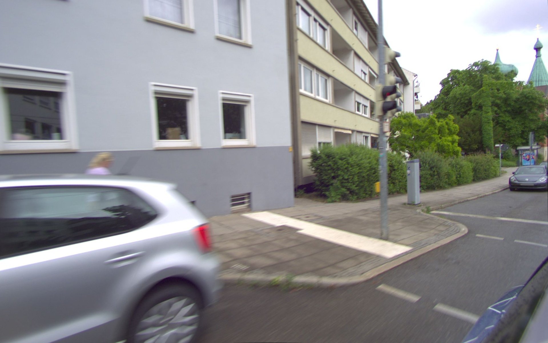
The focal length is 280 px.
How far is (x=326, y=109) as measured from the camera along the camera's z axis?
49.7ft

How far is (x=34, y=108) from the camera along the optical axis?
9071mm

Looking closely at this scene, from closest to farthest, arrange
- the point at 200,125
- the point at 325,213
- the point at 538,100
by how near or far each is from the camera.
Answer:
1. the point at 200,125
2. the point at 325,213
3. the point at 538,100

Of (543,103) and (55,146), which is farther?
(543,103)

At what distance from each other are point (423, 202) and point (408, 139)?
1482 cm

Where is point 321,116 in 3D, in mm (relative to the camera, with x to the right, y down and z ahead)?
(2651, -2542, 14597)

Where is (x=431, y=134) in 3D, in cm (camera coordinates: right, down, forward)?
(1372, -274, 2407)

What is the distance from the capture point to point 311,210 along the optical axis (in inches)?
351

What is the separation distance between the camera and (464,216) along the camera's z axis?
28.5 ft

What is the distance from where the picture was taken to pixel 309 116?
1334 cm

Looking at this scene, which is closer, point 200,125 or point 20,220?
point 20,220

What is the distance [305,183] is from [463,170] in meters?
13.8

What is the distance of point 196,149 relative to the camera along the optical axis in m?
7.26

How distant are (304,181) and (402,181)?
5404 millimetres

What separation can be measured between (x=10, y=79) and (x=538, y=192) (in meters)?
21.9

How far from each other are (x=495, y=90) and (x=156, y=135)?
52943mm

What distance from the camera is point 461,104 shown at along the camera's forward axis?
157 ft

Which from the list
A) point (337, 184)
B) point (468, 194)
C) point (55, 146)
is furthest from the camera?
point (468, 194)

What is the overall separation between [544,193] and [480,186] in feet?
11.5

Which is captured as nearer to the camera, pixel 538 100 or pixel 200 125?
pixel 200 125

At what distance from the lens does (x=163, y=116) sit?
11.7 m

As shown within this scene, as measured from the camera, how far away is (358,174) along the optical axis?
11323mm

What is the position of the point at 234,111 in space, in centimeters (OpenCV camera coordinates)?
(-140, -212, 1098)
